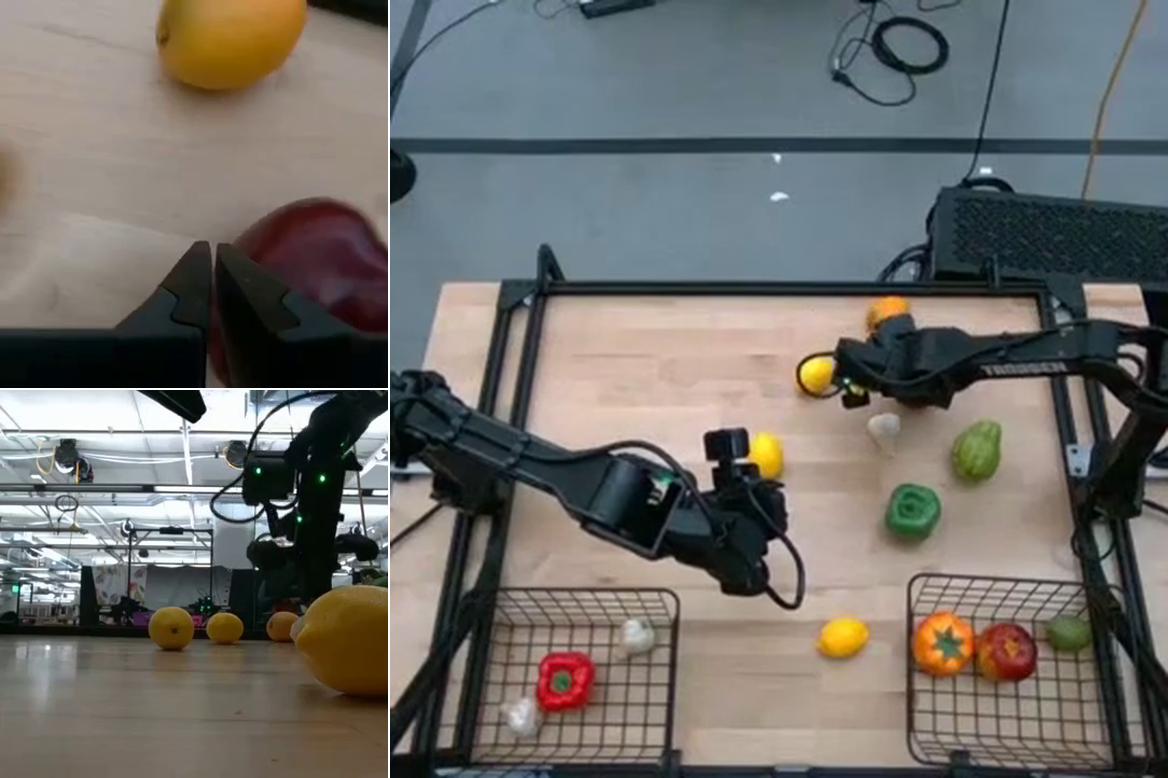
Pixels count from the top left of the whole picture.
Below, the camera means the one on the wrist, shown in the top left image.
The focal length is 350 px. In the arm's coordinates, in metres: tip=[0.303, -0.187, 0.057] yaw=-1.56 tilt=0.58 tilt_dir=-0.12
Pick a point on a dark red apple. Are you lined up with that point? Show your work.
Dark red apple: pixel (326, 268)
Where the gripper would land: (191, 261)
Error right in the picture ≈ 0.046 m
Error up in the picture ≈ -0.004 m
Picture right, in the arm's axes = (cos(yaw), sin(yaw)) = (cos(-1.56), sin(-1.56)) = (0.011, -1.000)
Picture up, in the arm's axes = (-sin(yaw), cos(yaw)) = (1.000, 0.011)
Move = error right × picture right + error up × picture up = 0.046 × (0.011, -1.000) + (-0.004) × (1.000, 0.011) = (-0.003, -0.046) m
Goal = tip + move = (0.303, -0.187) + (-0.003, -0.046) = (0.300, -0.233) m
Length of the move = √((-0.003)² + (-0.046)²) = 0.046 m
Lined up (within 0.02 m)? 0.046 ≥ 0.02, so no
